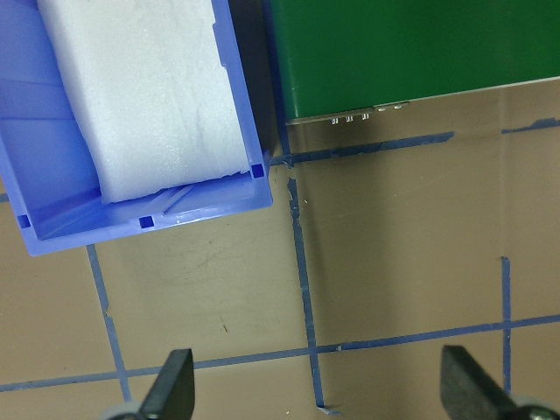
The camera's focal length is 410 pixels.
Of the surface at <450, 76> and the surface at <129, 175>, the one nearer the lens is the surface at <450, 76>.
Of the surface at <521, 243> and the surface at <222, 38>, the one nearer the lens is the surface at <222, 38>.
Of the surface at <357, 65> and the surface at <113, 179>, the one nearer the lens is the surface at <357, 65>.
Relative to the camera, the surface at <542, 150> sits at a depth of 17.8 in.
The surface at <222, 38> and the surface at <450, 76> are 8.1 in apart.
